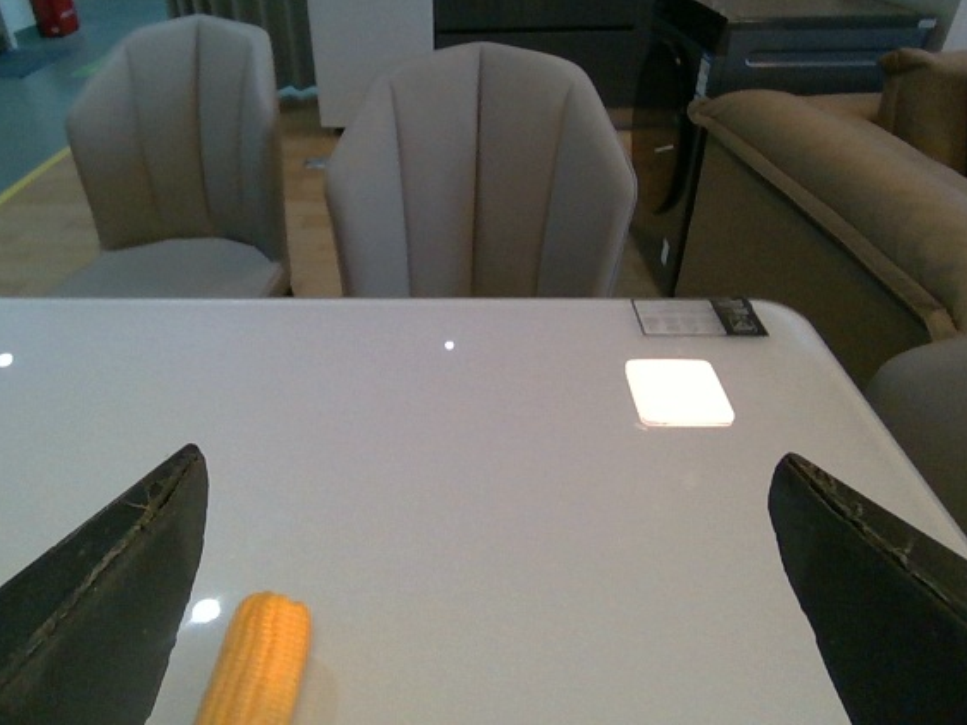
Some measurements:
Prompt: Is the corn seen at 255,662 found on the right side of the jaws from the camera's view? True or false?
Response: false

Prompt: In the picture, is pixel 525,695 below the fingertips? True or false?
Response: True.

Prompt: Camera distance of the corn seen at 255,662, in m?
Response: The corn seen at 255,662 sits about 0.378 m away.

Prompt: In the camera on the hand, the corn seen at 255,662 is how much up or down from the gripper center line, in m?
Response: Target offset 0.284 m down.

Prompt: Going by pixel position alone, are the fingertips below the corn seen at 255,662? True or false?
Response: False.

